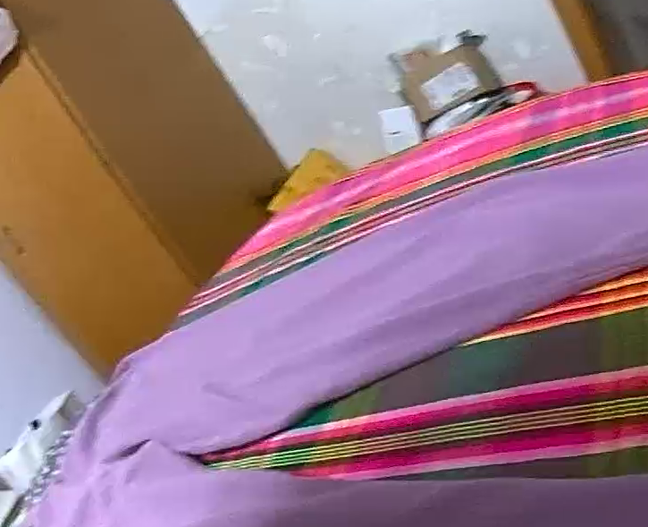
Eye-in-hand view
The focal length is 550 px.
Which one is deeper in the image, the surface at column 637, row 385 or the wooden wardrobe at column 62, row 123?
The wooden wardrobe at column 62, row 123
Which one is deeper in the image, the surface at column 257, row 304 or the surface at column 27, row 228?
The surface at column 27, row 228
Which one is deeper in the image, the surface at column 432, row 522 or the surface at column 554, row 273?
The surface at column 554, row 273
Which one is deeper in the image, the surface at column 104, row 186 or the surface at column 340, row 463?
The surface at column 104, row 186
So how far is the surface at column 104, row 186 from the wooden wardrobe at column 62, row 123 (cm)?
20.7 centimetres
